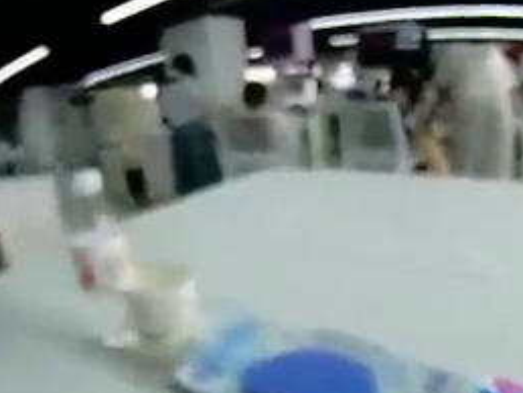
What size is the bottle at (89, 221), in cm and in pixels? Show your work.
True span: about 11.5 cm
Endpoints: (74, 175), (112, 289)
Span in pixels = sqrt((112 - 74)^2 + (289 - 175)^2) = 120 px
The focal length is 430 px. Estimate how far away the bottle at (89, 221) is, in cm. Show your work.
Depth = focal length * true span / span in pixels = 430 * 11.5 / 120 = 41.2 cm
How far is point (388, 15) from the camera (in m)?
4.598
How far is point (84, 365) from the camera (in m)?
0.395
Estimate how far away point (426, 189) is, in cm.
89.5
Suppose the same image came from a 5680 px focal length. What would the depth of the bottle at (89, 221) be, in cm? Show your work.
Depth = focal length * true span / span in pixels = 5680 * 11.5 / 120 = 544.3 cm
